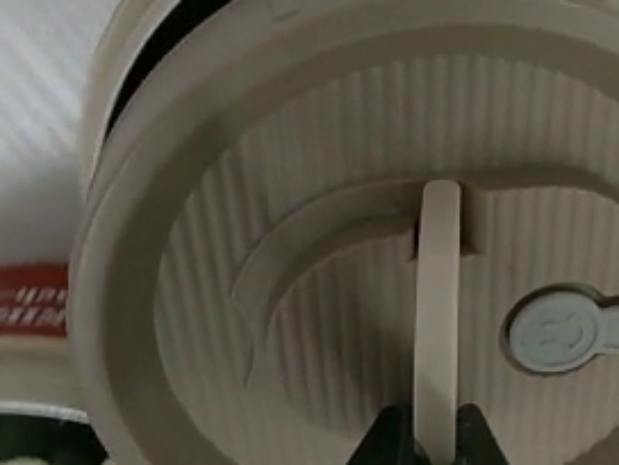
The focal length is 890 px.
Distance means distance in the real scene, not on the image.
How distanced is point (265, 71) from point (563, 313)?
0.059 metres

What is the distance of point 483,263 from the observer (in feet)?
0.433

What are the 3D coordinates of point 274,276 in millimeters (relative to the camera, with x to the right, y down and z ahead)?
(-5, 7, 134)

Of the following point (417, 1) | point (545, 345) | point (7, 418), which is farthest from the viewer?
point (7, 418)

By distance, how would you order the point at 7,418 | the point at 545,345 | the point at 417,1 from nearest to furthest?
the point at 417,1, the point at 545,345, the point at 7,418

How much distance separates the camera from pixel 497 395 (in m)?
0.145

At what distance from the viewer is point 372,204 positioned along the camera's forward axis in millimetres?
130

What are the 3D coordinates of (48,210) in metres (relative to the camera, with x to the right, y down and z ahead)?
(-0.060, -0.005, 0.217)

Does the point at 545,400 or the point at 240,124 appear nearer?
the point at 240,124

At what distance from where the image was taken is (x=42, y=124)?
20.7 centimetres

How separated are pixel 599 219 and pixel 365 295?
0.037 meters

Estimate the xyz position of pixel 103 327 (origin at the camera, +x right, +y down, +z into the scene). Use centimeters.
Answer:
(-3.0, 1.4, 13.4)

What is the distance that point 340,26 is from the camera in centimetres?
11.7

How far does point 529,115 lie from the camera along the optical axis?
0.125 m

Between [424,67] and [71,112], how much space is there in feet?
0.353

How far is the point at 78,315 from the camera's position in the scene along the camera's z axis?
133mm

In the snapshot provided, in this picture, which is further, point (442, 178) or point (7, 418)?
point (7, 418)

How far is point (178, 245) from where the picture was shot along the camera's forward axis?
133 mm

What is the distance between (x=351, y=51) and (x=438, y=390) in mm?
47

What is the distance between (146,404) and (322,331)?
31 mm

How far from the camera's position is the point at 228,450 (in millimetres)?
151

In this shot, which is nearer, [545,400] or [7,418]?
[545,400]
